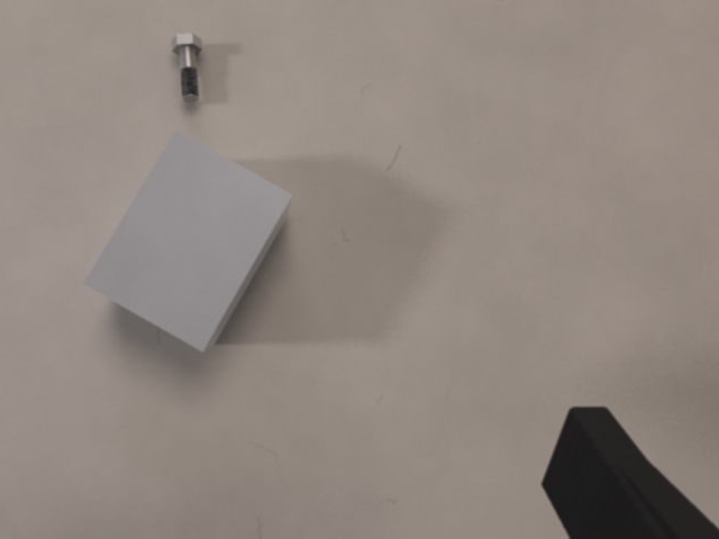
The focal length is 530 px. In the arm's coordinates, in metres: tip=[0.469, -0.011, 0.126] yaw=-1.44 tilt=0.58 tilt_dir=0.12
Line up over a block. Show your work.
Block: at (190, 241)
Where the gripper would land: (266, 375)
Gap right in the image ≈ -0.023 m
Gap up in the image ≈ 0.042 m
Image right, in the arm's axes = (cos(yaw), sin(yaw)) = (cos(-1.44), sin(-1.44)) = (0.130, -0.991)
Image up, in the arm's axes = (-sin(yaw), cos(yaw)) = (0.991, 0.130)
Move = gap right · image right + gap up · image up = -0.023 · (0.130, -0.991) + 0.042 · (0.991, 0.130) = (0.039, 0.028) m
Target = tip + move = (0.469, -0.011) + (0.039, 0.028) = (0.508, 0.017) m
Distance to move = √(0.039² + 0.028²) = 0.048 m
Lined up to begin with (within 0.02 m)? 0.048 ≥ 0.02, so no
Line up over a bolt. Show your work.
Bolt: at (188, 63)
Where the gripper would land: (266, 375)
Gap right in the image ≈ -0.028 m
Gap up in the image ≈ 0.108 m
Image right, in the arm's axes = (cos(yaw), sin(yaw)) = (cos(-1.44), sin(-1.44)) = (0.130, -0.991)
Image up, in the arm's axes = (-sin(yaw), cos(yaw)) = (0.991, 0.130)
Move = gap right · image right + gap up · image up = -0.028 · (0.130, -0.991) + 0.108 · (0.991, 0.130) = (0.103, 0.042) m
Target = tip + move = (0.469, -0.011) + (0.103, 0.042) = (0.572, 0.031) m
Distance to move = √(0.103² + 0.042²) = 0.111 m
Lined up to begin with (within 0.02 m)? 0.111 ≥ 0.02, so no
